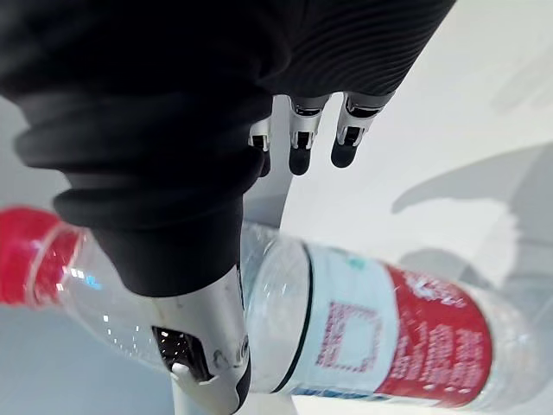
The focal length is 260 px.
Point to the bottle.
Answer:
(363, 325)

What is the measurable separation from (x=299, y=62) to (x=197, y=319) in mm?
68

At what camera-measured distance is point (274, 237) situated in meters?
0.098

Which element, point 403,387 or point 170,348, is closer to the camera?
point 170,348

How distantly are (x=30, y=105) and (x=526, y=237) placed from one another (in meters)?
0.196

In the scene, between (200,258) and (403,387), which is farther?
(403,387)

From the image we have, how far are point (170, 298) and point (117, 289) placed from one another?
0.036 meters

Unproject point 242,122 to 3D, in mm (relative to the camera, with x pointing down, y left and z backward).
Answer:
(-20, 6, -55)

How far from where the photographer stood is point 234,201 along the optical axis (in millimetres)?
57

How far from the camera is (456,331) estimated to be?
0.108 m

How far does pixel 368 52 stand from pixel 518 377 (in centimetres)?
15.6

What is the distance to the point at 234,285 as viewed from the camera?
64 millimetres

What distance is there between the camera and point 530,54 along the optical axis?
132 mm

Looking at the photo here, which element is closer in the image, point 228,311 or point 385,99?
point 228,311

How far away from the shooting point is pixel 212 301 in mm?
61

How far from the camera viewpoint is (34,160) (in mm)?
53

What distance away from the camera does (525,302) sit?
12.6 cm

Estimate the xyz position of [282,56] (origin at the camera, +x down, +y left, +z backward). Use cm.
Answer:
(-3.4, -0.3, -5.5)
